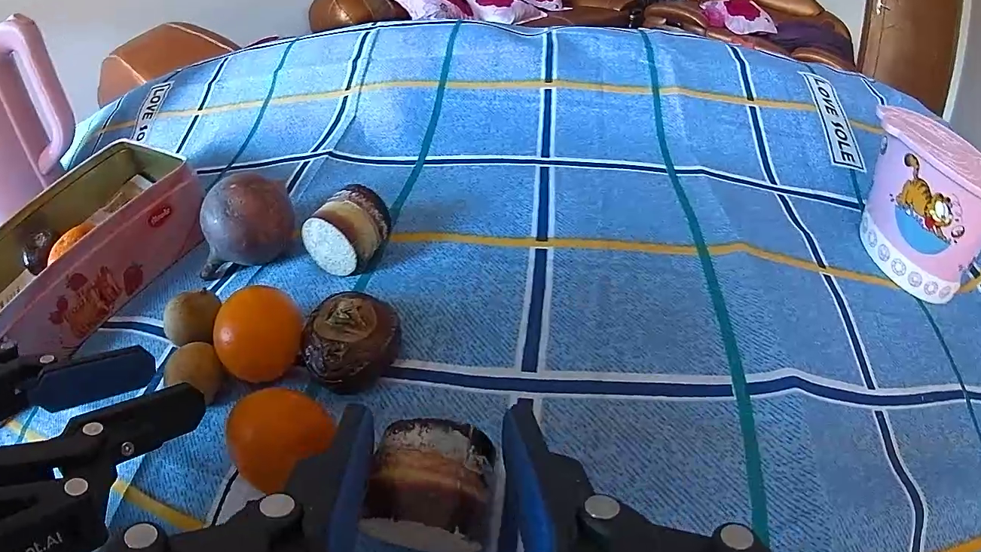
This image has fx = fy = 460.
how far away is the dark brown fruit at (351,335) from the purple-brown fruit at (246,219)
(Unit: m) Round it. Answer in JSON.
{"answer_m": 0.09}
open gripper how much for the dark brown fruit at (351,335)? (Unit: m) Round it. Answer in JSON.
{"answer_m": 0.03}
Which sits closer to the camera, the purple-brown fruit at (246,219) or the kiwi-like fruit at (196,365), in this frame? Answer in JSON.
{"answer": "kiwi-like fruit"}
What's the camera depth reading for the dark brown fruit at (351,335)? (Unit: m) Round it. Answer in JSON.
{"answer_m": 0.16}
